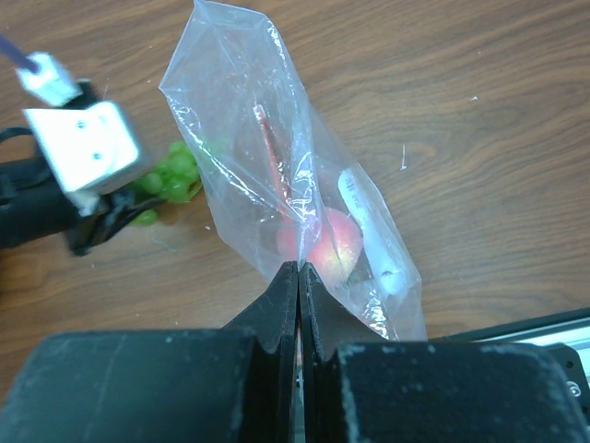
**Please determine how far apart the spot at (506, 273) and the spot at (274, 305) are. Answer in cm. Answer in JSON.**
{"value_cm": 30.6}

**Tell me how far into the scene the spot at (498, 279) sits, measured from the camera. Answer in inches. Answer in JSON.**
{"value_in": 13.1}

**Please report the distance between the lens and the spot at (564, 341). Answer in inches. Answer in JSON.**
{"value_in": 12.7}

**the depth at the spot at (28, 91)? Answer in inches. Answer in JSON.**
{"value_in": 16.8}

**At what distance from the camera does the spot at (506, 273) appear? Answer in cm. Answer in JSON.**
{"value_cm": 33.1}

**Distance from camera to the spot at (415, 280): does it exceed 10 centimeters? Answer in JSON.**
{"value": true}

